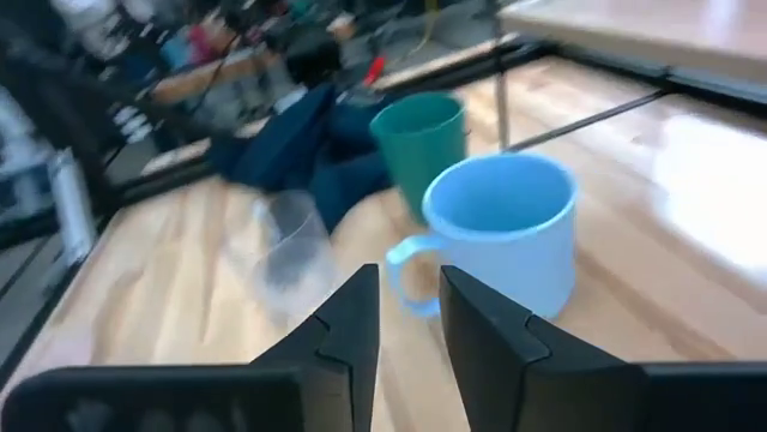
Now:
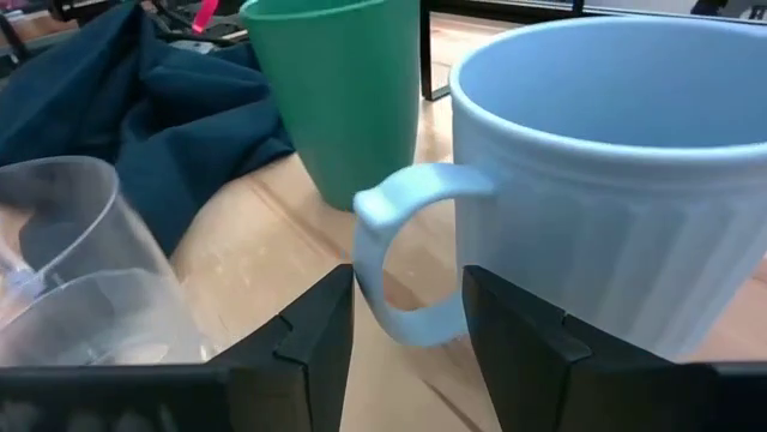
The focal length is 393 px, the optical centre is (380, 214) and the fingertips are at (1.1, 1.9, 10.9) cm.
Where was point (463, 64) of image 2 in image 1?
[435, 185]
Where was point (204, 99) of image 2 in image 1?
[360, 143]
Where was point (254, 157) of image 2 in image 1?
[379, 185]
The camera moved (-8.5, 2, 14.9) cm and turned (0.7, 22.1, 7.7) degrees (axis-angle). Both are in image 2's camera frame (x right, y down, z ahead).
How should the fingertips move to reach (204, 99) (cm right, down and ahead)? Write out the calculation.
Same point in image 1: (360, 143)
Lens distortion: small
Corrected for the turn = (360, 143) rotated by (-0.7, -22.1, -7.7) degrees = (187, 155)
Disparity in y = 155 - 99 = 56 px
Pixels from centre = 155 - 214 = -59 px
Depth = (focal length × move down - pixels from centre × move ahead) / disparity = (393 × 2 - (-59) × 14.9) / 56 = (786 - (-879.1)) / 56 = 1665.1 / 56 = 29.7 cm
Right of the camera ≈ -13.4 cm
Down from the camera ≈ -8.8 cm
Offset = (right, down, depth) - fingertips = (-13.4, -8.8, 29.7) - (1.1, 1.9, 10.9) = (-14.5, -10.7, 18.8) cm
Between the fingers? no
